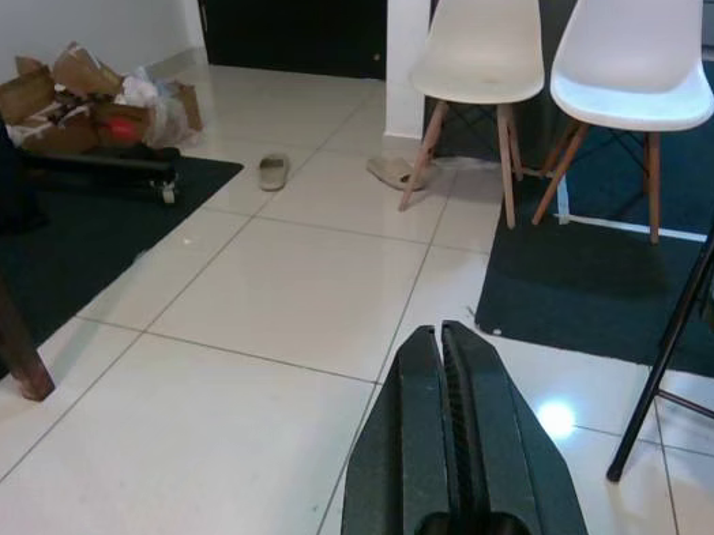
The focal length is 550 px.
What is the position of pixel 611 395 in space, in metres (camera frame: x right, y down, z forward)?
(0.504, 0.254, 1.074)

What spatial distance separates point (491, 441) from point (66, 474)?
1.05m

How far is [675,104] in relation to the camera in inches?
55.14

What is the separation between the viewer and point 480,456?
2.79 inches

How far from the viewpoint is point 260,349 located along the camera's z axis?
117.0 centimetres

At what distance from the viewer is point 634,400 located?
3.486 ft

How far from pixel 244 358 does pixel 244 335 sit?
0.07m

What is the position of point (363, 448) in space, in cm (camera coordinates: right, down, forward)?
(0.1, 2.6, 8.0)

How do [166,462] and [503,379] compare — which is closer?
[503,379]

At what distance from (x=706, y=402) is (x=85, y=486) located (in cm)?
115.0

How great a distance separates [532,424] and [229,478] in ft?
3.11

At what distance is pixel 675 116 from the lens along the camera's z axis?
1344 millimetres

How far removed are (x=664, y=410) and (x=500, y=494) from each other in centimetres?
116.9

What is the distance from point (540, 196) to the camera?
169.3cm

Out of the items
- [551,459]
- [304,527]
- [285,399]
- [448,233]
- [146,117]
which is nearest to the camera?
[551,459]

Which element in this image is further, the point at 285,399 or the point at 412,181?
the point at 412,181

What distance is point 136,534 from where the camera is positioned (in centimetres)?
86.6

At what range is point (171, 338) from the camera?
119.3cm

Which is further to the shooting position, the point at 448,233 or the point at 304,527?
the point at 448,233

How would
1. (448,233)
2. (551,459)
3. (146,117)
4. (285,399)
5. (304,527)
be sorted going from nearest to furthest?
(551,459), (304,527), (285,399), (448,233), (146,117)

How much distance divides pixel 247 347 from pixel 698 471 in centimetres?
88.2

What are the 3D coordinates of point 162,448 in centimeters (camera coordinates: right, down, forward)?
(-33.9, 31.7, 97.9)

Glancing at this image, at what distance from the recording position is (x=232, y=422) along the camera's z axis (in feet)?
3.35
